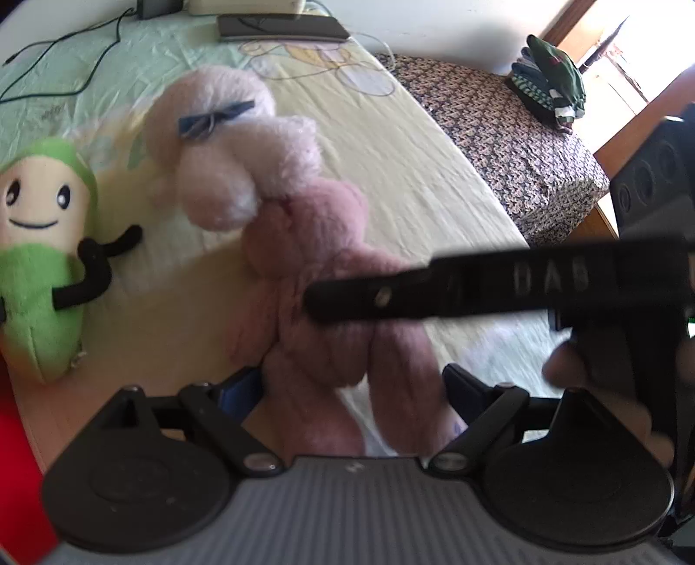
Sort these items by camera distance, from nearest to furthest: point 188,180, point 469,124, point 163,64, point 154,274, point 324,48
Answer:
point 188,180
point 154,274
point 163,64
point 324,48
point 469,124

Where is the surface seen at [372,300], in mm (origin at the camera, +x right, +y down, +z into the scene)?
(5, 4, 112)

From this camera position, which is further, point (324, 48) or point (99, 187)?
point (324, 48)

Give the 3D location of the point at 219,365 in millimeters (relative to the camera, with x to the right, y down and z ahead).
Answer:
(-74, 41, 158)

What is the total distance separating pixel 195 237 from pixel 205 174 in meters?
0.069

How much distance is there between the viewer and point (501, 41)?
72.9 centimetres

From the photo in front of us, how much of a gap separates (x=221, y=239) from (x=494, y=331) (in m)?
0.200

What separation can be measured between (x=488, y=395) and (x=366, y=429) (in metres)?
0.090

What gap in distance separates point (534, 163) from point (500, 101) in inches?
9.11

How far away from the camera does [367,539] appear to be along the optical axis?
40 millimetres

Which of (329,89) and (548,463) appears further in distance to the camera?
(329,89)

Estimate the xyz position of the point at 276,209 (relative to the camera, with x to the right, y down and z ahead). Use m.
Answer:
(-0.037, -0.036, 0.141)

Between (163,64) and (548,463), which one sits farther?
(163,64)

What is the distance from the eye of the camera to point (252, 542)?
3.8 centimetres

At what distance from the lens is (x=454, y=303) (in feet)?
0.268

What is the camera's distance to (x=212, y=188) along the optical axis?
123mm

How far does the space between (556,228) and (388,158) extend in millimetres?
925

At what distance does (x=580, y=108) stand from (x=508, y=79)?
25.7 cm

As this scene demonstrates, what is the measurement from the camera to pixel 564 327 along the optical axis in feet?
0.360

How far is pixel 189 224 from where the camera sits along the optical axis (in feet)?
0.595

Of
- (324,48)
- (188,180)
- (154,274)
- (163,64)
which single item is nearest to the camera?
(188,180)

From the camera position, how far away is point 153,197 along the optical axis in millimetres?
176

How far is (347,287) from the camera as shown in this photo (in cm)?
11.8
